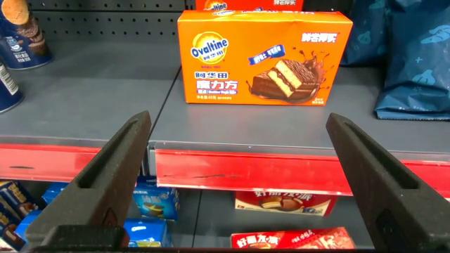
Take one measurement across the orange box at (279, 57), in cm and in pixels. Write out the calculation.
Real span: about 18.3 cm
Opposite edges: (181, 56), (340, 58)
Span in the image = sqrt((340 - 181)^2 + (58 - 56)^2) = 159 px
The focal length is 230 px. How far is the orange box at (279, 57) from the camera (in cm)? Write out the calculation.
Distance = focal length * real span / span in the image = 230 * 18.3 / 159 = 26.5 cm
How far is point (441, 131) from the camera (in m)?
0.260
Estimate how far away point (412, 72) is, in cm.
26.8
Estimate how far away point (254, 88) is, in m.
0.287
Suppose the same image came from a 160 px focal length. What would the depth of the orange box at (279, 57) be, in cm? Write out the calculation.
Distance = focal length * real span / span in the image = 160 * 18.3 / 159 = 18.4 cm
